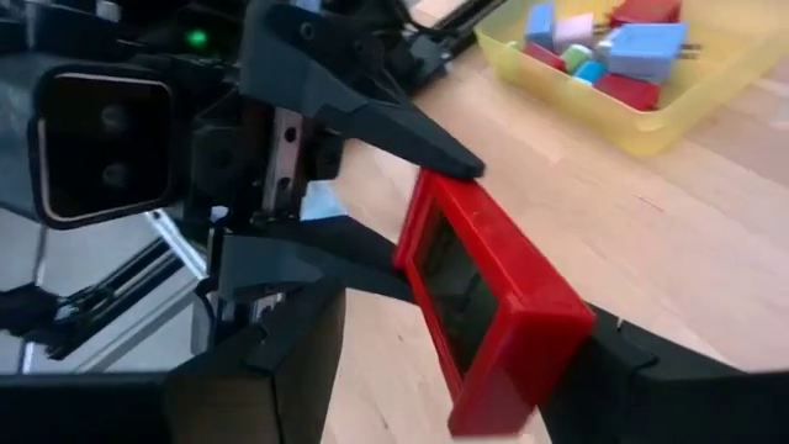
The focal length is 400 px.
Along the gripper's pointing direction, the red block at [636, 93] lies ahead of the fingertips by 31 cm.
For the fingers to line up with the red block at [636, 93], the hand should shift 23 cm to the right.
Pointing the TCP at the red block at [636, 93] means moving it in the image up.
